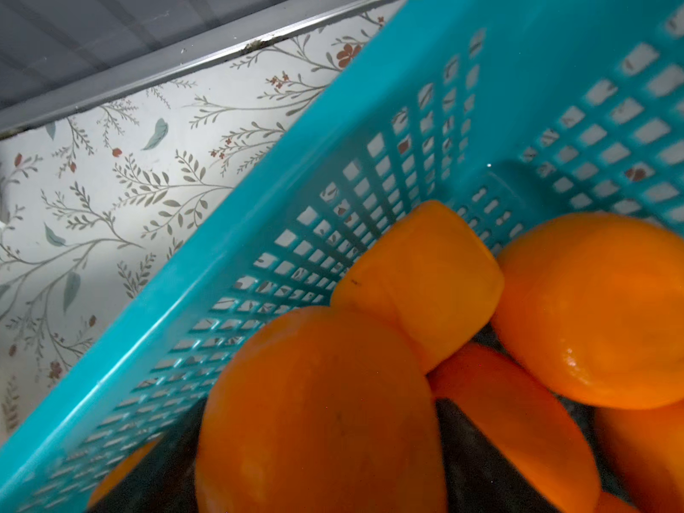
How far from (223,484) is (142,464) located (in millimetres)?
18

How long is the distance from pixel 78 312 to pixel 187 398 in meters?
0.147

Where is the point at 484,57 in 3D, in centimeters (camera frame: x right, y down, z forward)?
(4.4, -5.8, 9.1)

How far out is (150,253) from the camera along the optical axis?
201 millimetres

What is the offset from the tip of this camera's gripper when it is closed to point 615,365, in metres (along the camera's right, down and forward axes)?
(0.093, -0.016, 0.003)

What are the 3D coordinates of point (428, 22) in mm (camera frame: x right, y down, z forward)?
(22, -55, 73)

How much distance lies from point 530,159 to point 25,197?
363mm

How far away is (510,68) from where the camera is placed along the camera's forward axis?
0.338 ft

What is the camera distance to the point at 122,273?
205 mm

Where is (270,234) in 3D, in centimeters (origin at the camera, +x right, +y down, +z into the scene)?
(-2.2, -0.7, 8.8)

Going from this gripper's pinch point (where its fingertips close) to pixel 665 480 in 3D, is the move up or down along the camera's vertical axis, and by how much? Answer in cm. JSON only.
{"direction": "down", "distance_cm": 2.1}

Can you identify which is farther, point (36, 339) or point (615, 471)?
point (36, 339)

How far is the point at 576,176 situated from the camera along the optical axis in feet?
0.450

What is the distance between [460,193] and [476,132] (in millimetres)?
37

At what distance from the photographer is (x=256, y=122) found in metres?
0.191

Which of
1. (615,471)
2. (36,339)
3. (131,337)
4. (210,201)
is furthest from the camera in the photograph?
(36,339)

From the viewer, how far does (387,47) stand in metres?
0.075

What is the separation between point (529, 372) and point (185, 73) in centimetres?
26.8

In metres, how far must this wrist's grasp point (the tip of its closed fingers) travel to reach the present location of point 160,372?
0.065

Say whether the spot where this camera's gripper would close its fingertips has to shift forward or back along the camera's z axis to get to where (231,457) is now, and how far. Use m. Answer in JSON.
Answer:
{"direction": "back", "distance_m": 0.033}

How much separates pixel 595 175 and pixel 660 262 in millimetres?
47

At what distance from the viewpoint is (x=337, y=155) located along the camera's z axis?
0.269 feet

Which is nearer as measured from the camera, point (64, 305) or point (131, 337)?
point (131, 337)

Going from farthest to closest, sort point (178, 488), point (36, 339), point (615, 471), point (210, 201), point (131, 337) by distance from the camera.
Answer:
point (36, 339), point (210, 201), point (615, 471), point (131, 337), point (178, 488)

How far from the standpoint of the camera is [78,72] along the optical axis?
233mm

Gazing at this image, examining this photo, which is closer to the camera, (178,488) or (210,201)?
(178,488)

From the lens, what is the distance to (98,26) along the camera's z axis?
201 mm
